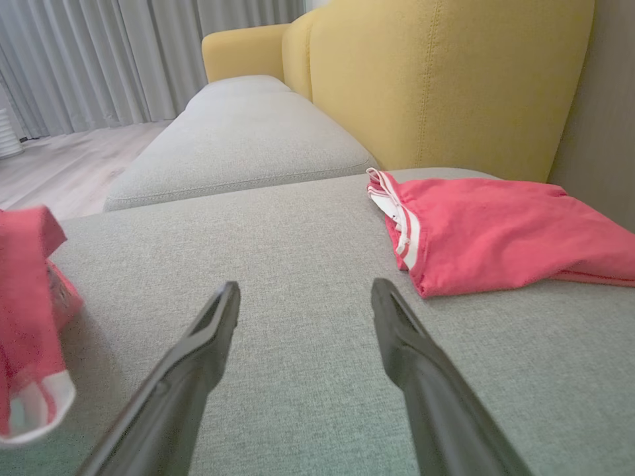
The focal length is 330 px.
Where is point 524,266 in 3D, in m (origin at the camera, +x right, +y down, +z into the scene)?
(0.150, 0.021, 0.241)

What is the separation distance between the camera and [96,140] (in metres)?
2.764

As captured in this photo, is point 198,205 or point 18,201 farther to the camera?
point 18,201

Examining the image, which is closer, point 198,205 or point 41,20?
point 198,205

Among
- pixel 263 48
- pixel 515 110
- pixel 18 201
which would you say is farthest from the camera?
pixel 263 48

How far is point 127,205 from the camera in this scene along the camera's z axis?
0.579 m

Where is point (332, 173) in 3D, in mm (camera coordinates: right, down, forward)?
(27, -120, 624)

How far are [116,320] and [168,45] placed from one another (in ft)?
12.122

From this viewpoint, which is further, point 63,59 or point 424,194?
point 63,59

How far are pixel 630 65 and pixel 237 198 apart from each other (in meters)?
0.624

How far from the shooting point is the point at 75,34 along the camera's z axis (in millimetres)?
2916

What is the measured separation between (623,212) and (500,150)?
22.3 cm

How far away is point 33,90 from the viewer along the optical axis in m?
3.028

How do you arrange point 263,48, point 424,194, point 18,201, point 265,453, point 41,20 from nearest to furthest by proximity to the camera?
1. point 265,453
2. point 424,194
3. point 18,201
4. point 263,48
5. point 41,20

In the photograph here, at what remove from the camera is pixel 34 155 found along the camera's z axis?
8.229 feet

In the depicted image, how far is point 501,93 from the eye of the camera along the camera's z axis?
1.838ft

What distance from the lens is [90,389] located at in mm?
174

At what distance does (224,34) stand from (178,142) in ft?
7.245

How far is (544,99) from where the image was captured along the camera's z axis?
578 millimetres

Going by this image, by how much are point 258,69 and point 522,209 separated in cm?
267.6

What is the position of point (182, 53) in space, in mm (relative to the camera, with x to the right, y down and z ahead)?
(-1298, -1780, 3182)

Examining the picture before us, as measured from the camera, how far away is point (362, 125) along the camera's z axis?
0.812 meters

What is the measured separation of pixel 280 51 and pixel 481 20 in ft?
7.639
